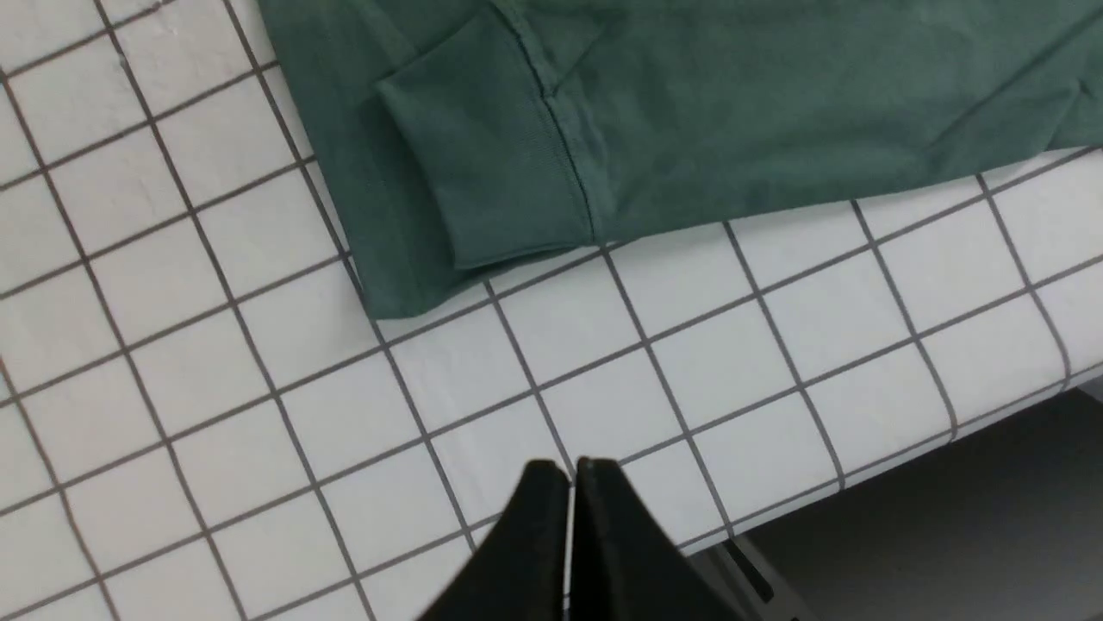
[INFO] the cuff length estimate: 8.9 cm.
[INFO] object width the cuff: 5.5 cm.
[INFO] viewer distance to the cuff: 30.5 cm.
